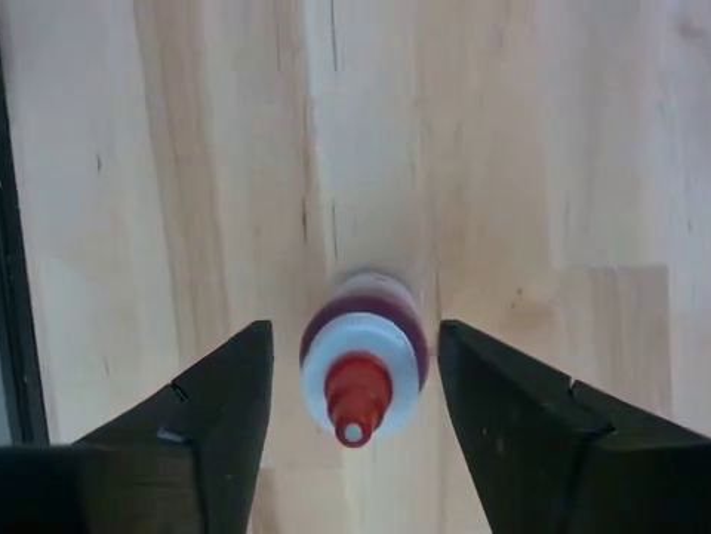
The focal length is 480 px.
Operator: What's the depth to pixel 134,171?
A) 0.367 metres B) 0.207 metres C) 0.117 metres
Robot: B)
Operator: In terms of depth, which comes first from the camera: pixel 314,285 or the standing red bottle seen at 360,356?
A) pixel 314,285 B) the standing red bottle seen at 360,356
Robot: B)
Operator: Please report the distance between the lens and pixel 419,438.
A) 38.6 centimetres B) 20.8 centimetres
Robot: B)
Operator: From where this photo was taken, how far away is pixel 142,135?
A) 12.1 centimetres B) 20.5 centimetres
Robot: B)
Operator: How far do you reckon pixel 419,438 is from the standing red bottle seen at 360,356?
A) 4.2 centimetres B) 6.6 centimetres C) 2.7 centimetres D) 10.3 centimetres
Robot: D)
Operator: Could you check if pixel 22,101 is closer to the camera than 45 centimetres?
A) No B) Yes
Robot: B)
